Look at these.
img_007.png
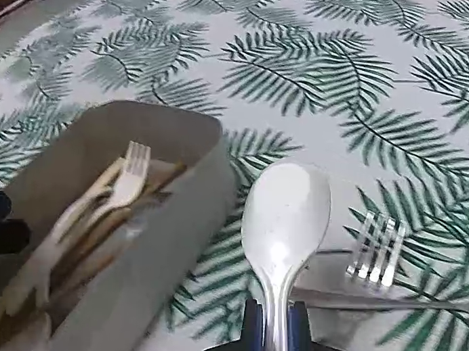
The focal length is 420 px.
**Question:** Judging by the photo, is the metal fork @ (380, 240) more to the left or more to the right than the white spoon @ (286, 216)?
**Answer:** right

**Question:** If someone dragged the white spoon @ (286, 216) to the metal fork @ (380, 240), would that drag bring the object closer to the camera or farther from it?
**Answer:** farther

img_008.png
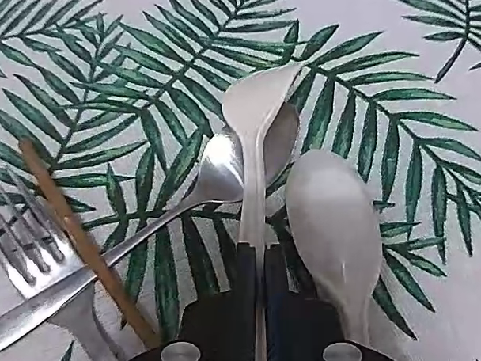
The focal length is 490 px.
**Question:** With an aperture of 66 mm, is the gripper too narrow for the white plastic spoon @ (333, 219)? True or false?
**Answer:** false

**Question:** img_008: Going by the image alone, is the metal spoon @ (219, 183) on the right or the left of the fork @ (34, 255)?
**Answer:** right

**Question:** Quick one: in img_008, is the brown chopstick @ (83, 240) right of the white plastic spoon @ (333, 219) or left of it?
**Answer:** left

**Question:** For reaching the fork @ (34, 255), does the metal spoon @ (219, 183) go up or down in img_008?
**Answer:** down

